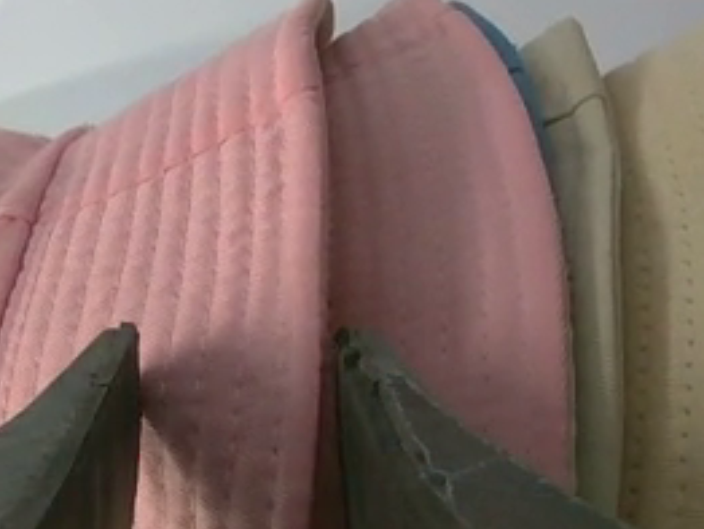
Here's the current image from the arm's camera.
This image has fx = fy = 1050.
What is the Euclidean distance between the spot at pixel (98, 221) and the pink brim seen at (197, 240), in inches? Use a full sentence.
The vector from the spot at pixel (98, 221) to the pink brim seen at (197, 240) has a length of 0.9 in.
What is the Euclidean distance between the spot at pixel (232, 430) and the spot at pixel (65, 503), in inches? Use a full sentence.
The vector from the spot at pixel (232, 430) to the spot at pixel (65, 503) has a length of 2.2 in.
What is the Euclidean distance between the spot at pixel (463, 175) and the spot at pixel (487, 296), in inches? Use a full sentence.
The vector from the spot at pixel (463, 175) to the spot at pixel (487, 296) has a length of 0.9 in.
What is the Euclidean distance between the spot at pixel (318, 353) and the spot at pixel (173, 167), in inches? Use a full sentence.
The vector from the spot at pixel (318, 353) to the spot at pixel (173, 167) has a length of 1.8 in.
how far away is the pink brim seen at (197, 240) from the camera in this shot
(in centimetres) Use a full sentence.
The z-distance from the camera to the pink brim seen at (197, 240) is 15.6 cm.
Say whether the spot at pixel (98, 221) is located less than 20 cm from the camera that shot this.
Yes
